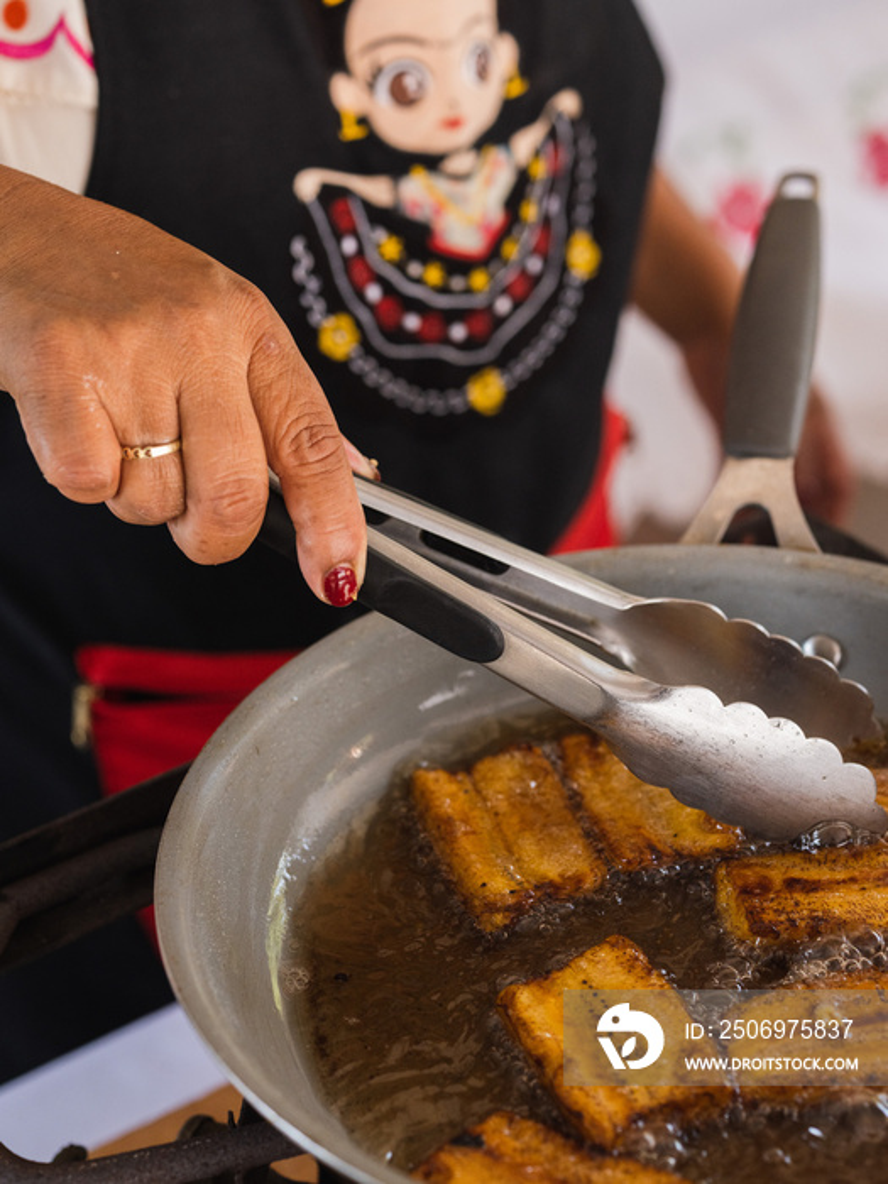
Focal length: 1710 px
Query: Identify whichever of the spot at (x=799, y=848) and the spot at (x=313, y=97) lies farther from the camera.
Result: The spot at (x=313, y=97)
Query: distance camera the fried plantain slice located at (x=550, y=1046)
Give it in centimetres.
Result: 41.4 cm
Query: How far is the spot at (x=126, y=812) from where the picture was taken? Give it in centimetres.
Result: 47.2 cm
